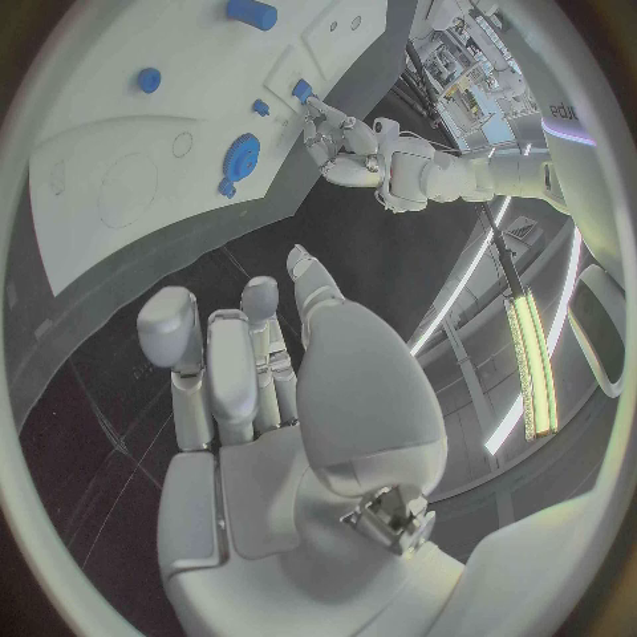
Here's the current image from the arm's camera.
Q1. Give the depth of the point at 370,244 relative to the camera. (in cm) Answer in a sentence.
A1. The range from the camera to the point at 370,244 is 107.6cm.

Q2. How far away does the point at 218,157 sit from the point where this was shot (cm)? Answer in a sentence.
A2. Along the camera's viewing axis, the point at 218,157 is 17.0cm out.

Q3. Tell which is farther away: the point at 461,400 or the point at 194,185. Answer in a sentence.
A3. Of the point at 461,400 and the point at 194,185, the camera is farther from the point at 461,400.

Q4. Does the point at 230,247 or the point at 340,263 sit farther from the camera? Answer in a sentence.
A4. Comparing how far the point at 230,247 and the point at 340,263 are from the camera, the farther is the point at 340,263.

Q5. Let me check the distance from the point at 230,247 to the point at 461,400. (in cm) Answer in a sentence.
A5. The direct distance between the point at 230,247 and the point at 461,400 works out to 323.5cm.

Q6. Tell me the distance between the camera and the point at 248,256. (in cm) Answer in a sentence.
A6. The camera sees the point at 248,256 at a depth of 96.2cm.

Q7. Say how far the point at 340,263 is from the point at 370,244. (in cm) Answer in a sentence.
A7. The distance separating the point at 340,263 and the point at 370,244 is roughly 22.4cm.

